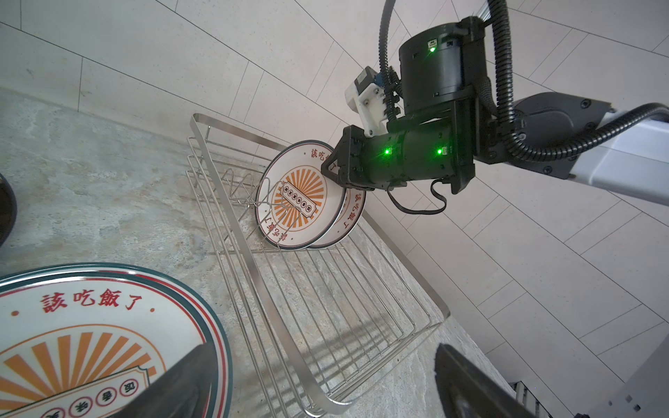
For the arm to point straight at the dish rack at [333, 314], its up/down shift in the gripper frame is 21.0 centimetres down.
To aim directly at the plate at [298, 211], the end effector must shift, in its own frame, down.
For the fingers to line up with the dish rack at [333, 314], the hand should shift 2.0 centimetres right.
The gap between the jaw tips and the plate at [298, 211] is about 31.6 centimetres.
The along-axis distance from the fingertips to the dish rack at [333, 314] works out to 21.9 centimetres.
